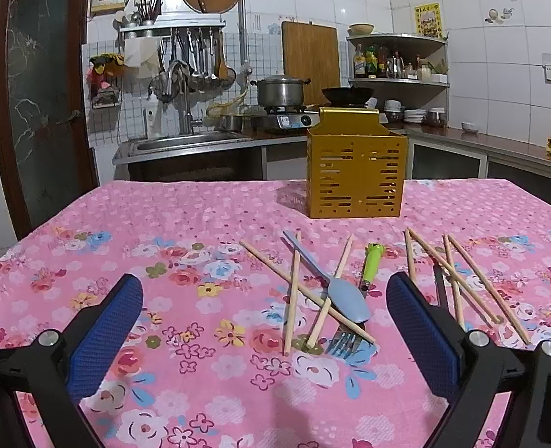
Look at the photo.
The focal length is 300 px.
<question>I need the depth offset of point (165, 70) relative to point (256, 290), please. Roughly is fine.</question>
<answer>1058 millimetres</answer>
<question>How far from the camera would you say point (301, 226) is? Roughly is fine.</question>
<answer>428 millimetres</answer>
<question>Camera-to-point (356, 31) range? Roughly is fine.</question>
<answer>1721 millimetres</answer>
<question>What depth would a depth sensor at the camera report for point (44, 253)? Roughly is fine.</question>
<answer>328 millimetres</answer>
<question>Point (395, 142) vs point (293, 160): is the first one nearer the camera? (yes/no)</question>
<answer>Yes</answer>
